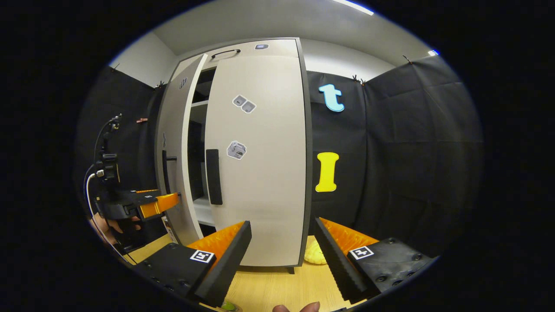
Input: Please tell me the depth of the surface at 286,71 as seen from the camera. Round it. Write numbers in words.
Output: thirty-four centimetres
Input: Please tell me the depth of the surface at 197,154 as seen from the camera. Round it. Write numbers in words.
Output: sixty-six centimetres
Input: Depth of the surface at 266,78 from the viewer? Round it. Write numbers in words.
Output: thirty-three centimetres
Input: distance from camera to the surface at 362,174? Round it. Write numbers in words.
Output: one hundred seven centimetres
Input: What's the depth to the surface at 309,173? Round it. Write numbers in words.
Output: thirty-six centimetres
Input: I need the actual distance from the surface at 362,174 to the surface at 266,78, not the on-screen one. Round it. Write numbers in words.
Output: one hundred fifteen centimetres
